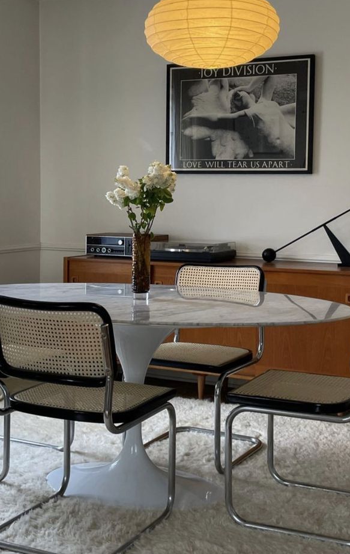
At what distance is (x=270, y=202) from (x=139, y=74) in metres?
1.24

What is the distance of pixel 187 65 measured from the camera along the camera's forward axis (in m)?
3.03

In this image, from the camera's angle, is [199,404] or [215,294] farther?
[199,404]

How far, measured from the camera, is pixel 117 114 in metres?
4.98

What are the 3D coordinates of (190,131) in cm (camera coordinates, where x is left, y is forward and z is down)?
(-10, 469, -92)

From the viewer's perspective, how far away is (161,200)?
9.89 feet

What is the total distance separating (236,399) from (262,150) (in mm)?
2312

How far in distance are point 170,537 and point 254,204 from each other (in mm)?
2534

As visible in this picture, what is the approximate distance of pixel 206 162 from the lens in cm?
467

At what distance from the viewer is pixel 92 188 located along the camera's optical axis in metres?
5.10

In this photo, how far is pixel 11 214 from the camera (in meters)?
5.01

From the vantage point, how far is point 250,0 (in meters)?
2.72

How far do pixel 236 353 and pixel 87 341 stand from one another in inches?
44.2

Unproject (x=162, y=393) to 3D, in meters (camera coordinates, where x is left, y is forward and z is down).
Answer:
(0.04, 2.54, 0.40)

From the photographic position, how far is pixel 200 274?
11.8 ft

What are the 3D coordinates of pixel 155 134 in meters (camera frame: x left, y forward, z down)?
(0.13, 4.86, -0.94)

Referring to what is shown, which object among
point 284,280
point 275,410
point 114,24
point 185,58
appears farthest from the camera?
point 114,24

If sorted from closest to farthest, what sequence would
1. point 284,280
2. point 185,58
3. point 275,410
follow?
1. point 275,410
2. point 185,58
3. point 284,280

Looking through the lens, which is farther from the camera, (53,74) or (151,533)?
(53,74)

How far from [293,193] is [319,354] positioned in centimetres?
104

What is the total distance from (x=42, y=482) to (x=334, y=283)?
1.84m

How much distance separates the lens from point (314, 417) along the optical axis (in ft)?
7.97

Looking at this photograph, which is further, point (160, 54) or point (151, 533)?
point (160, 54)
